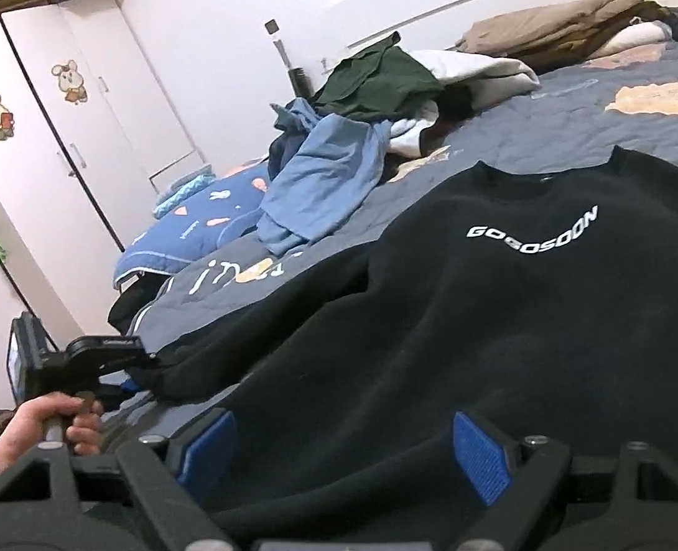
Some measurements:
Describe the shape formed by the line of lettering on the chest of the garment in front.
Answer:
The lettering follows a curve that dips in the middle, like a smile.
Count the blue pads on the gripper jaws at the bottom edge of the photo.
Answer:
Two blue pads.
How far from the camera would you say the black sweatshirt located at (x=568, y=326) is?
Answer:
280 mm or so.
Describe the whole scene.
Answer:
A bedroom is seen at a tilt, with a dark top spread out on a grey patterned bed and more clothes heaped behind it. A hand on the left holds a black gripper device at one of the sleeves, and another gripper's jaws show along the bottom edge. White cabinet doors with cartoon stickers stand in the background on the left.
